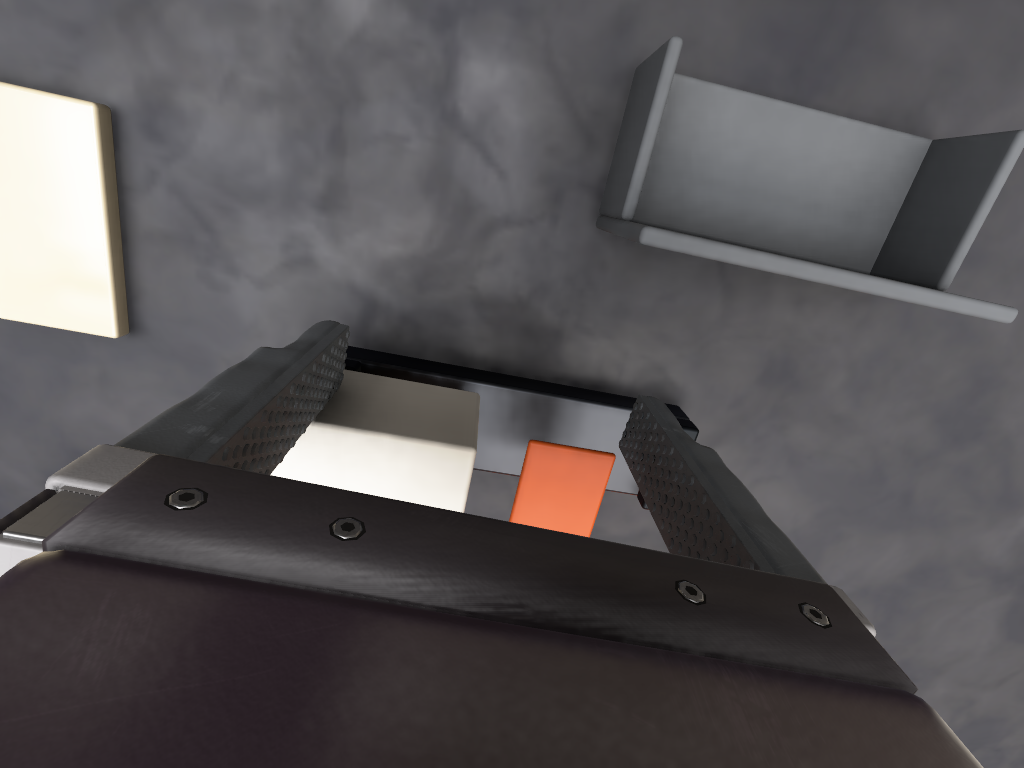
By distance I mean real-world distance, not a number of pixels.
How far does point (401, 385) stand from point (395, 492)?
0.048 meters

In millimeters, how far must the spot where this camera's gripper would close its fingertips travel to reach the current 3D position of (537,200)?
95

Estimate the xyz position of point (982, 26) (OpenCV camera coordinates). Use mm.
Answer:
(196, -149, 201)

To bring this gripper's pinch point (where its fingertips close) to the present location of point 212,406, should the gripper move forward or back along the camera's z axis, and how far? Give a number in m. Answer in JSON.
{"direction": "back", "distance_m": 0.083}

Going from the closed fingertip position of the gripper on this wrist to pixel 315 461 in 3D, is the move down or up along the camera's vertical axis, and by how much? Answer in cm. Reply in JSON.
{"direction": "down", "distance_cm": 2.4}

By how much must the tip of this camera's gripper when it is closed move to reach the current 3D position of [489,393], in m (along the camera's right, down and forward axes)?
(-0.003, 0.003, 0.050)

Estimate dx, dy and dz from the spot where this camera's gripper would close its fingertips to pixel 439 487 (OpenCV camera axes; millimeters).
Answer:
(-17, 34, -19)

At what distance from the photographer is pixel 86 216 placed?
0.680 feet

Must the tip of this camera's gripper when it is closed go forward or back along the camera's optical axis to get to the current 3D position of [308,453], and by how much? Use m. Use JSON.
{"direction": "back", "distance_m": 0.026}

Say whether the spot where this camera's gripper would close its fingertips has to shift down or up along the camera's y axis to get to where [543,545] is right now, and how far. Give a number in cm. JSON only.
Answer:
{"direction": "down", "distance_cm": 2.2}

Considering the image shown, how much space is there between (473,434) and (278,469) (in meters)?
0.066

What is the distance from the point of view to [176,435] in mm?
90

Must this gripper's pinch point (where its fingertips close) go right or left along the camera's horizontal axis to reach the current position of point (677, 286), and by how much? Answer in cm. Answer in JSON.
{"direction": "right", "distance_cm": 8.9}

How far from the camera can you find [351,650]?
0.160 feet

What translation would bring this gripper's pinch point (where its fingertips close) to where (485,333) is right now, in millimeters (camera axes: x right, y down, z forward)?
(-6, -27, 57)

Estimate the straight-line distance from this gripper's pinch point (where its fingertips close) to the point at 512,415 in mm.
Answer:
57

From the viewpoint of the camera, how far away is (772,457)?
27.6cm

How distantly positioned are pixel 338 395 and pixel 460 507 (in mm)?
61

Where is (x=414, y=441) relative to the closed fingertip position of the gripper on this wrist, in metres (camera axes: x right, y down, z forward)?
(-0.025, 0.017, -0.026)

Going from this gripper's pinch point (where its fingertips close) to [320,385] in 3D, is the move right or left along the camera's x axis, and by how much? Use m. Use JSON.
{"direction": "left", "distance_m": 0.053}
